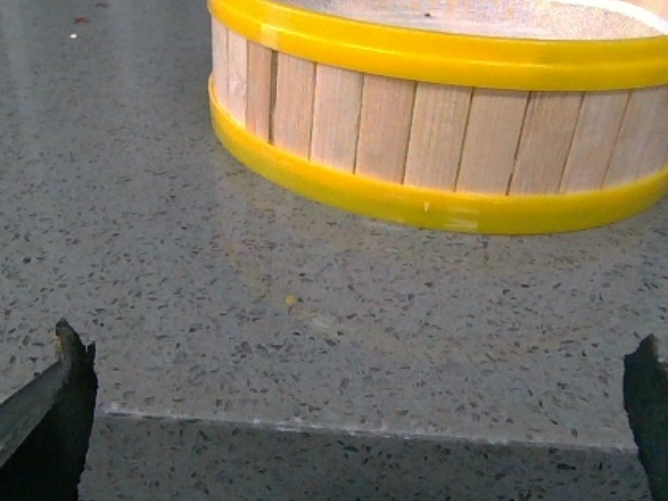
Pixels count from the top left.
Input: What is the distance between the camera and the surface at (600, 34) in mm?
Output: 336mm
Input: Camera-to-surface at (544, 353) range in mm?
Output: 178mm
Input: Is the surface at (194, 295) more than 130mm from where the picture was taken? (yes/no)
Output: yes
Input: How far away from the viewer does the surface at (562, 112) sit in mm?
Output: 205mm
